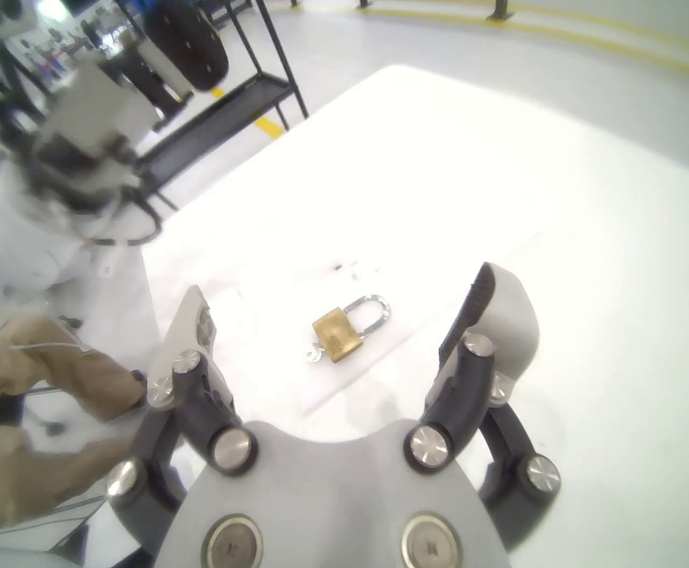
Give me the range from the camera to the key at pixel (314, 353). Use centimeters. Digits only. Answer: 26.1
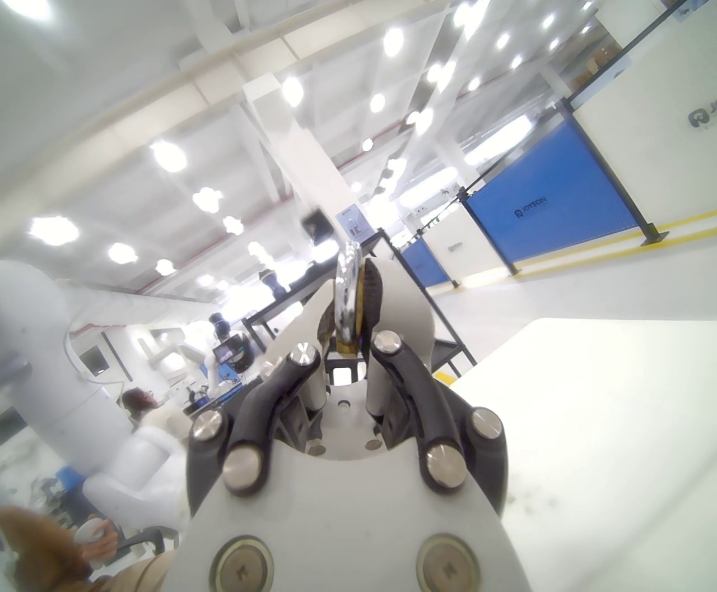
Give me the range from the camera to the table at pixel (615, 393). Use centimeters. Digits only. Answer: 32.2
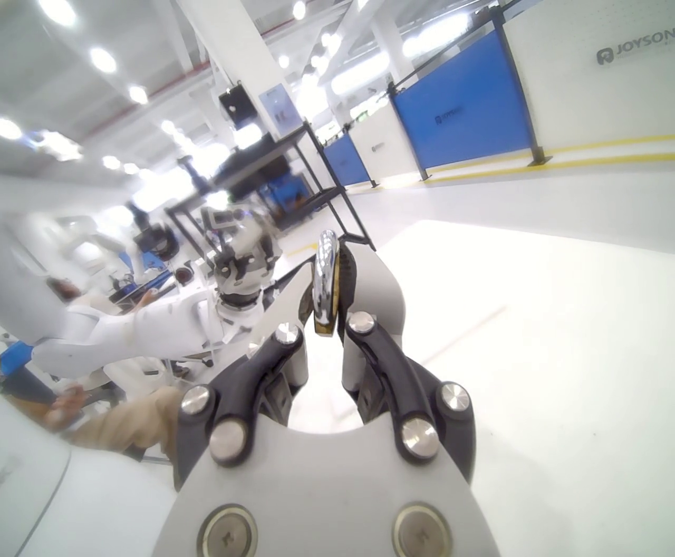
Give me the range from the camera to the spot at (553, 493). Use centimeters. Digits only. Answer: 18.6
